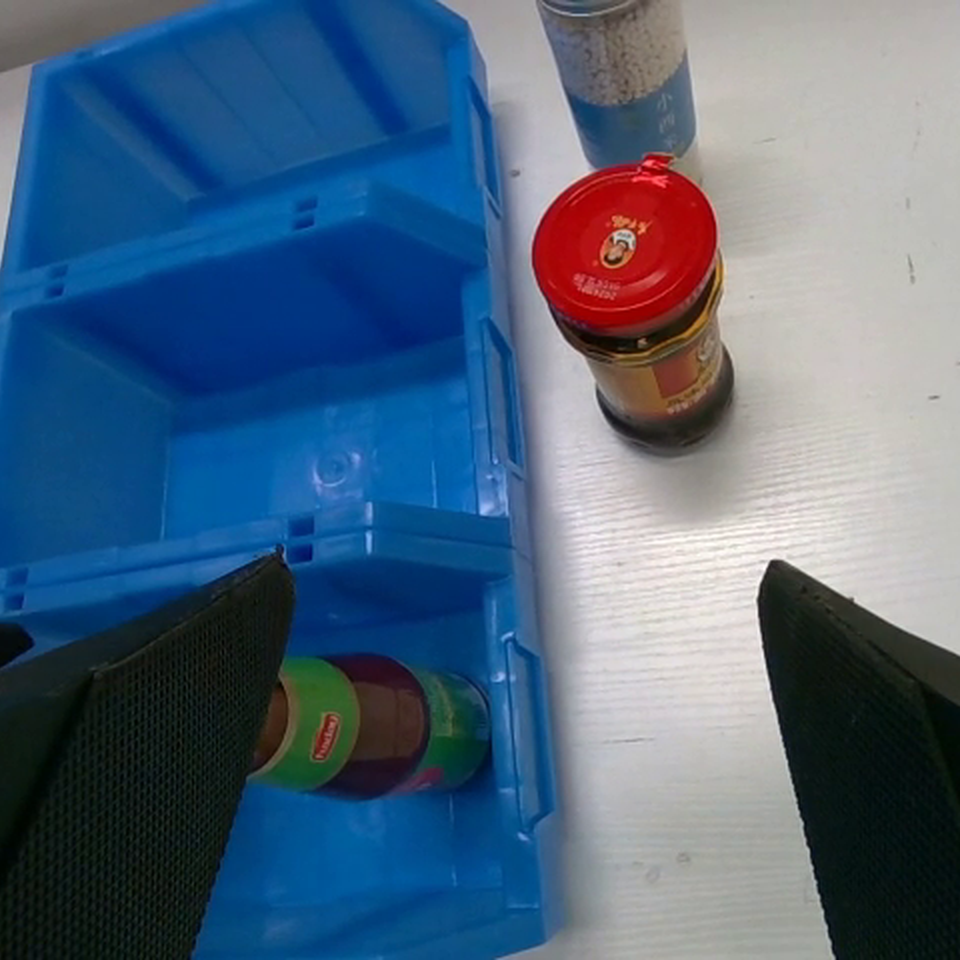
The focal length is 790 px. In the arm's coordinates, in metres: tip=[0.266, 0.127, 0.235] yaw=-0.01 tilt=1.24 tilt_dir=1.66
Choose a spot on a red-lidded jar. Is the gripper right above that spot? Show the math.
Red-lidded jar: pixel (629, 271)
Going straight down, the gripper lands at: (678, 686)
Error right in the image ≈ 0.007 m (as if seen from straight overhead; perspective puts the point's pixel left of the landing spot)
Error up in the image ≈ 0.126 m
Image right, in the arm's axes = (cos(yaw), sin(yaw)) = (cos(-0.01), sin(-0.01)) = (1.000, -0.010)
Image up, in the arm's axes = (-sin(yaw), cos(yaw)) = (0.010, 1.000)
Move = error right * image right + error up * image up = 0.007 * (1.000, -0.010) + 0.126 * (0.010, 1.000) = (0.008, 0.126) m
New position = tip + move = (0.266, 0.127) + (0.008, 0.126) = (0.274, 0.253) m
Length of the move = sqrt(0.008^2 + 0.126^2) = 0.126 m
Lined up (within 0.02 m)? 0.126 >= 0.02, so no
